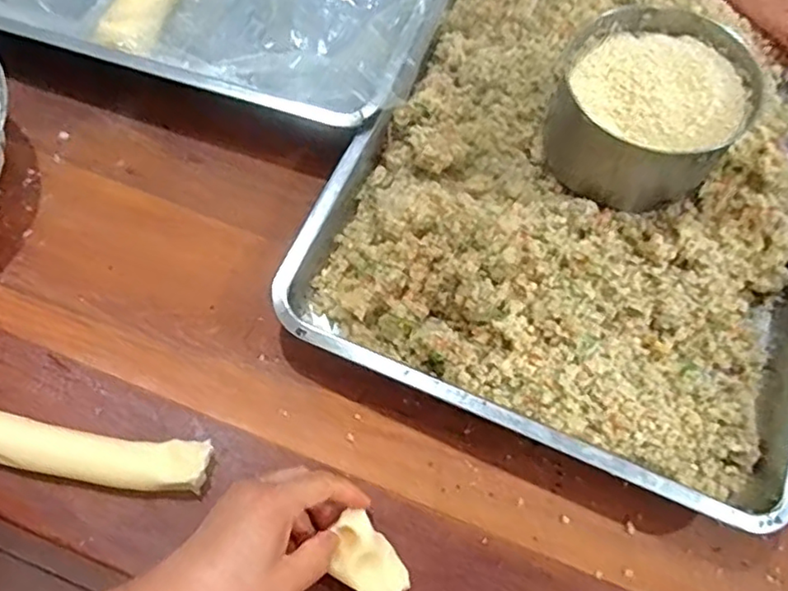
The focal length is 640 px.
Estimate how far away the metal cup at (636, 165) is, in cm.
50.4
